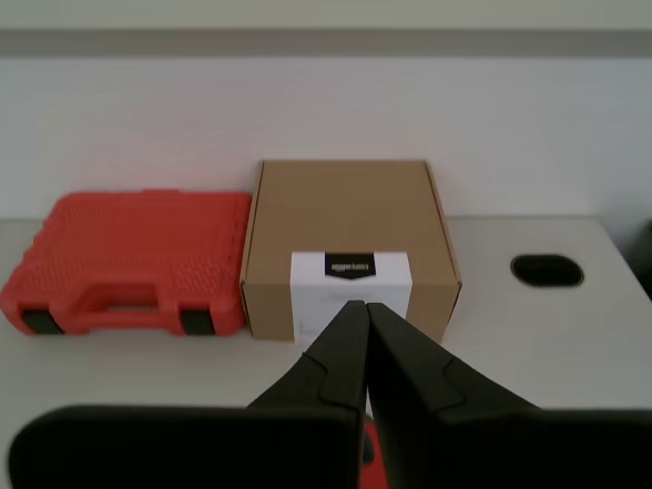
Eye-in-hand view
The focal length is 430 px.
What distance is the spot at x=216, y=271 from the camera at (centimetres)? Tell me briefly.
=> The depth of the spot at x=216, y=271 is 49.0 cm.
What distance is the spot at x=237, y=175 from the camera at (centimetres)? Tell me briefly.
=> The depth of the spot at x=237, y=175 is 60.2 cm.
What distance is the spot at x=553, y=75 from the camera at (centimetres)? Tell me briefly.
=> The depth of the spot at x=553, y=75 is 50.3 cm.
What distance is the spot at x=602, y=64 from the camera at (centimetres)? Tell me briefly.
=> The depth of the spot at x=602, y=64 is 49.0 cm.
What distance is the spot at x=296, y=181 from the camera at (centimetres)? Tell me briefly.
=> The depth of the spot at x=296, y=181 is 54.1 cm.
What distance is the spot at x=509, y=48 from the camera at (centimetres)? Tell me briefly.
=> The depth of the spot at x=509, y=48 is 47.0 cm.
Could you estimate how far the spot at x=129, y=197 is from the camera (centimetres)? Tell me briefly.
=> The z-distance from the camera to the spot at x=129, y=197 is 58.1 cm.
